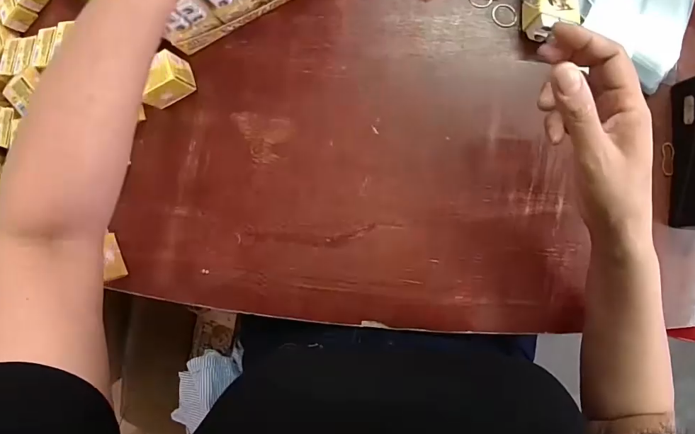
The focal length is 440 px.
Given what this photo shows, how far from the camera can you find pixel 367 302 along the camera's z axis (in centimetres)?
40.4

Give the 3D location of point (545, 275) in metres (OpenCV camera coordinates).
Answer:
(0.185, 0.057, 0.377)

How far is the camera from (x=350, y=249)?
0.403 meters

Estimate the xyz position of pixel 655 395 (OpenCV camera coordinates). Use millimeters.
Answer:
(262, 158, 281)

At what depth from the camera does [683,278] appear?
14.52 inches

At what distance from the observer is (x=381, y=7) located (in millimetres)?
390

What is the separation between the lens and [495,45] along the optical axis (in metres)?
0.377

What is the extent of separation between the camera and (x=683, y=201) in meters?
0.335

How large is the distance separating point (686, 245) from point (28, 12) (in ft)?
2.786

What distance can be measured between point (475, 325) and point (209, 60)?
14.73 inches

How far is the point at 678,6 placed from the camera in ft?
0.977

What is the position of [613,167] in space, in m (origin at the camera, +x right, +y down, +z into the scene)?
(0.159, -0.027, 0.224)

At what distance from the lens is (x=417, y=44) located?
386 mm

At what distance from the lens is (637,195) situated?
23.0 centimetres
